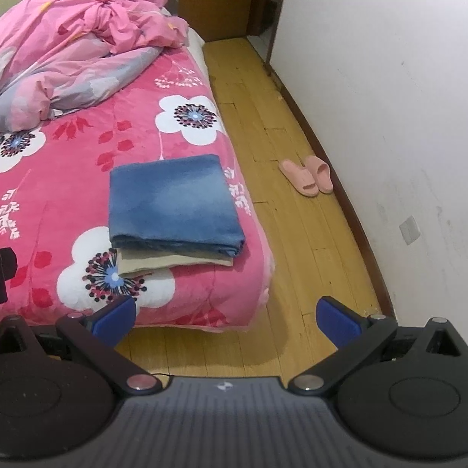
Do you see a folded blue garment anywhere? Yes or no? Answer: Yes
